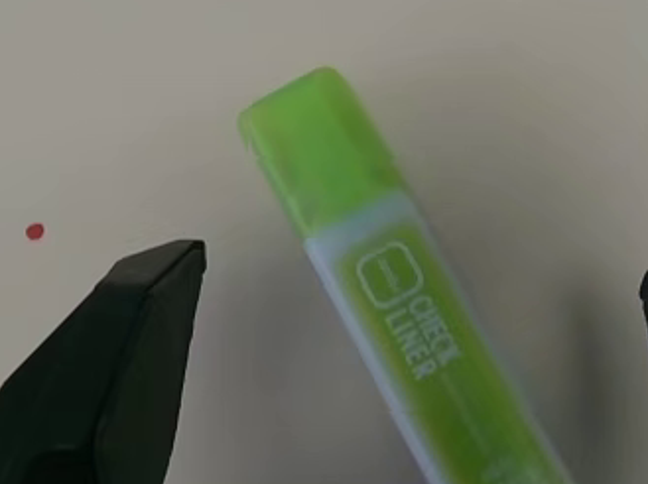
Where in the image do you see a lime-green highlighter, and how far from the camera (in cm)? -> x=410, y=319, 15.0cm
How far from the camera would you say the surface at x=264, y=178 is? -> 17.5cm
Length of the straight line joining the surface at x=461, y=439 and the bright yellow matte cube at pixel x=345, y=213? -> can't see any bright yellow matte cube
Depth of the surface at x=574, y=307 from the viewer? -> 15.8cm
